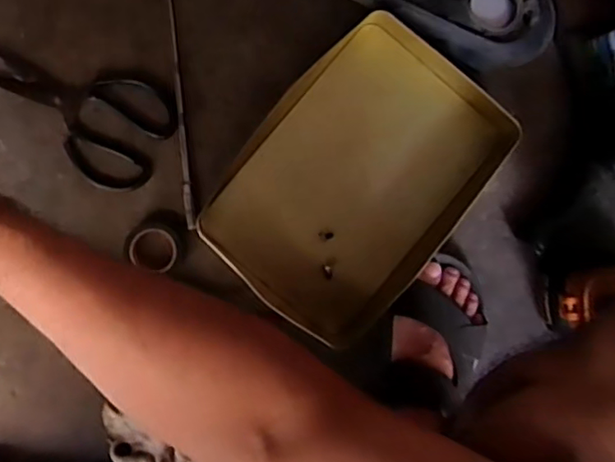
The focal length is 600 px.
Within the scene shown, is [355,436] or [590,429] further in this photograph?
[355,436]

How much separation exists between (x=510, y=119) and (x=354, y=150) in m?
0.171

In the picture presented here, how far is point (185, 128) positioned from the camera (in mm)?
652

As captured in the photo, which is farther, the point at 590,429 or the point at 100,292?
the point at 100,292

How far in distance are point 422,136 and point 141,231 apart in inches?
13.03

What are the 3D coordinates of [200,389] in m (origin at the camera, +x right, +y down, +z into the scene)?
(-0.061, 0.088, 0.344)

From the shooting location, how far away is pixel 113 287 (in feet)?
1.150

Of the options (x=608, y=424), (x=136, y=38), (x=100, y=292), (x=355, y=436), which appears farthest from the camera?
(x=136, y=38)

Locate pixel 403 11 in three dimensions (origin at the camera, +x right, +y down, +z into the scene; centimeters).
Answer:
(10.3, -23.6, 62.3)

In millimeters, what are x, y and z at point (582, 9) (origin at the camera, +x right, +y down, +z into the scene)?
(318, -256, 677)

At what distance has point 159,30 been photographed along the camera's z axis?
25.11 inches

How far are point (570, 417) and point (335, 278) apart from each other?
0.406 meters

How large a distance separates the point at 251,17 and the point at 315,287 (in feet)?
1.026

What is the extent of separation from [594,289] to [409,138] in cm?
24.4

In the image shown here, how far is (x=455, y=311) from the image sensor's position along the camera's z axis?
659mm

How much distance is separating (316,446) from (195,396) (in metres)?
0.075

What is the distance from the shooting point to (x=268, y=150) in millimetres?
662

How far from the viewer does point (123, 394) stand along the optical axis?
14.37 inches

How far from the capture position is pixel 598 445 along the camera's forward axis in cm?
26.7

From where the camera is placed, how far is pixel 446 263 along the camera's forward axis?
2.204 feet

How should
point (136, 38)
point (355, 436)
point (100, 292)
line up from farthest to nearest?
point (136, 38)
point (100, 292)
point (355, 436)

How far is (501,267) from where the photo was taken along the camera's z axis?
715 millimetres

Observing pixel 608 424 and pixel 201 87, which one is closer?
pixel 608 424
